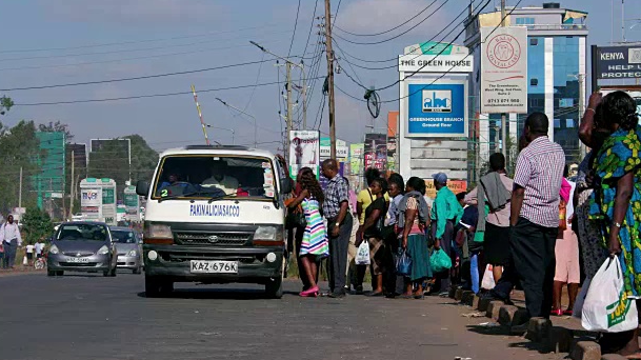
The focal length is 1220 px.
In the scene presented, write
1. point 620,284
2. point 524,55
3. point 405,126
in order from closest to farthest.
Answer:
point 620,284
point 524,55
point 405,126

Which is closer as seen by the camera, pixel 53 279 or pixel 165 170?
pixel 165 170

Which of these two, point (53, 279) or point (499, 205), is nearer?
point (499, 205)

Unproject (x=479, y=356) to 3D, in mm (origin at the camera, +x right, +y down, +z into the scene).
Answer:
(1230, 1364, 9422)

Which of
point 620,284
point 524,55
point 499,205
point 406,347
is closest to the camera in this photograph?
point 620,284

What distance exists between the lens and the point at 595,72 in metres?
31.1

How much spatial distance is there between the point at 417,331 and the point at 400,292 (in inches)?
244

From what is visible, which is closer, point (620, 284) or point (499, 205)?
point (620, 284)

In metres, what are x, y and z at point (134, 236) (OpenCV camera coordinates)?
(-6.10, 1.84, 39.89)

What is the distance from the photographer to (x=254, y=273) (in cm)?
1598

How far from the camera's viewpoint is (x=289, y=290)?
2074cm

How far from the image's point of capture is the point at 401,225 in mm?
17733

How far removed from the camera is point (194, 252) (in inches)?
626

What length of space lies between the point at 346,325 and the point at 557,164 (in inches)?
116

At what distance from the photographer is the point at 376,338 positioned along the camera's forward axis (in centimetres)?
1081

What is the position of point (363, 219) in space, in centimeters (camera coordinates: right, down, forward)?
(68, 62, 1908)

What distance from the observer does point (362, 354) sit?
371 inches

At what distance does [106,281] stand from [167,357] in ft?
53.8

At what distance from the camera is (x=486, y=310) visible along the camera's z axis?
13788mm

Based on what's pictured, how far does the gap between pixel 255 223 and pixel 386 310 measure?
2.31 m

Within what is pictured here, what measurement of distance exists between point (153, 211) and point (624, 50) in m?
54.9

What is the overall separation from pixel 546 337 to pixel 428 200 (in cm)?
1193

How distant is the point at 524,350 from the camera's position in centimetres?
968
